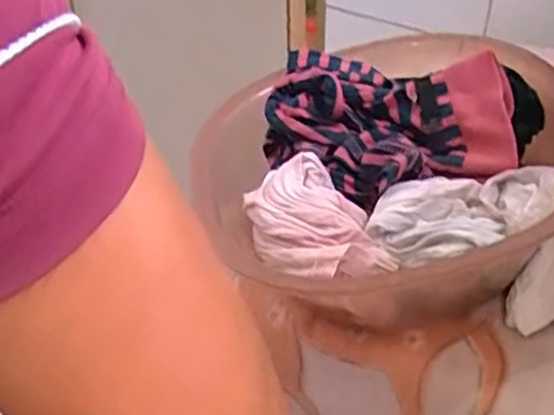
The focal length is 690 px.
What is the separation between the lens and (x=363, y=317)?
47.6cm

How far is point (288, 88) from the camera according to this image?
0.56 metres

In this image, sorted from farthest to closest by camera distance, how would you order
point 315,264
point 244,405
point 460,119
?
1. point 460,119
2. point 315,264
3. point 244,405

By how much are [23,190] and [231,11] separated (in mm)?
989

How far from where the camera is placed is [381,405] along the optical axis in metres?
0.50

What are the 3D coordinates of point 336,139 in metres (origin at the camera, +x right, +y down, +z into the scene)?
(0.046, -0.052, 0.533)

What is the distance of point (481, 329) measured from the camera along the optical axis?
19.17 inches

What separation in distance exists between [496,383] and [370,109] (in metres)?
0.23

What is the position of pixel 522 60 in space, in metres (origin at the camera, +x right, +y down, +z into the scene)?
(0.192, -0.115, 0.536)

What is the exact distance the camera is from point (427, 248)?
1.527 ft

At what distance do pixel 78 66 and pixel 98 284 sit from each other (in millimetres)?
61

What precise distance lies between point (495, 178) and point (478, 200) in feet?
0.07

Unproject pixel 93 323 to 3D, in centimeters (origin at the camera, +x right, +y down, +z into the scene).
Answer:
(-5.1, 3.2, 19.5)

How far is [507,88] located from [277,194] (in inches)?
7.38

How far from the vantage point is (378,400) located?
1.654 feet

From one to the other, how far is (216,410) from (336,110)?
1.226 feet

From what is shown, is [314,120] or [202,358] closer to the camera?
[202,358]

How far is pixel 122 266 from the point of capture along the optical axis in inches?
7.75

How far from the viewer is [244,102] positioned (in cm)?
58.0

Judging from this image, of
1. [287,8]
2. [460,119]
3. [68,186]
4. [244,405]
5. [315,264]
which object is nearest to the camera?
[68,186]

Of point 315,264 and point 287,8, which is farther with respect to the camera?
point 287,8

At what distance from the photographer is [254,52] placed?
111.5cm

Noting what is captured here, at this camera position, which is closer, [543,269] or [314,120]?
[543,269]
